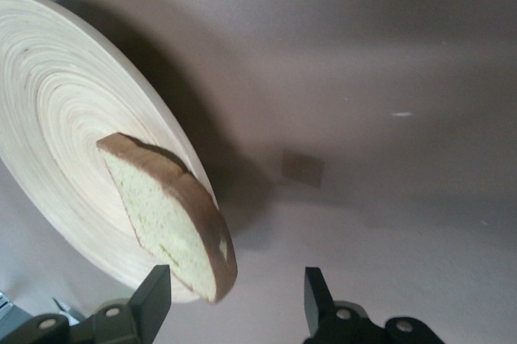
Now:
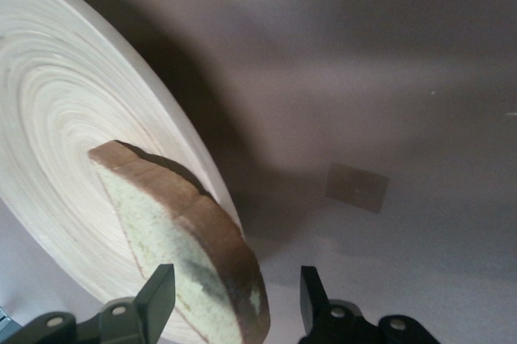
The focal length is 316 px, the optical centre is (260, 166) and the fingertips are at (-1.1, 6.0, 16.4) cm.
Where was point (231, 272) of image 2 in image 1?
[205, 227]
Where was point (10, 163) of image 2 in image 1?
[26, 152]
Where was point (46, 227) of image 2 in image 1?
[57, 208]
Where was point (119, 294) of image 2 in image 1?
[120, 265]
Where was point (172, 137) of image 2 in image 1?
[162, 129]
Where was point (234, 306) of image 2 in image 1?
[207, 251]
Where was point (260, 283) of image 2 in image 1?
[227, 235]
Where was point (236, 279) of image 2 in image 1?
[209, 232]
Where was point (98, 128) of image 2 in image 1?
[103, 122]
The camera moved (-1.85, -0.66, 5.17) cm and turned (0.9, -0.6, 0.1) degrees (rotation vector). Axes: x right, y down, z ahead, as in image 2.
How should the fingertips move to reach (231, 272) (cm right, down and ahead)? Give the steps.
In image 1: (205, 227)
Lens distortion: small
With the camera's turn undone = (205, 227) rotated by (-0.9, 0.6, -0.1) degrees = (208, 232)
Shift in y = 232 − 272 = -40 px
Pixels from centre = 232 − 166 = 66 px
Depth = (focal length × move down − pixels from centre × move ahead) ÷ shift = (316 × (-0.66) − 66 × 5.17) ÷ (-40) = (-208.56 − 341.22) ÷ (-40) = -549.78 ÷ (-40) = 13.7 cm
Right of the camera = (x − centre x) × depth ÷ focal length = (231 − 260) × 13.7 ÷ 316 = -1.3 cm
Down from the camera = (y − centre y) × depth ÷ focal length = (272 − 166) × 13.7 ÷ 316 = 4.6 cm
From the fingertips = (right, down, depth) − fingertips = (-1.3, 4.6, 13.7) − (-1.1, 6.0, 16.4) = (-0.2, -1.4, -2.7) cm
Would the fingertips close on that exact spot? maybe
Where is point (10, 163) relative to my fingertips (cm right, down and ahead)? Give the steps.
In image 1: (26, 152)
Lens distortion: small
With the camera's turn undone = (26, 152) rotated by (-0.9, 0.6, -0.1) degrees = (31, 157)
Shift in x = 31 − 10 = 21 px
Pixels from centre = 31 − 260 = -229 px
Depth = (focal length × move right − pixels from centre × move ahead) ÷ shift = (316 × (-1.85) − (-229) × 5.17) ÷ 21 = (-584.6 − (-1183.93)) ÷ 21 = 599.33 ÷ 21 = 28.5 cm
Right of the camera ≈ -22.8 cm
Down from the camera ≈ -0.2 cm
From the fingertips = (right, down, depth) − fingertips = (-22.8, -0.2, 28.5) − (-1.1, 6.0, 16.4) = (-21.7, -6.2, 12.1) cm
Would the fingertips close on that exact spot? no
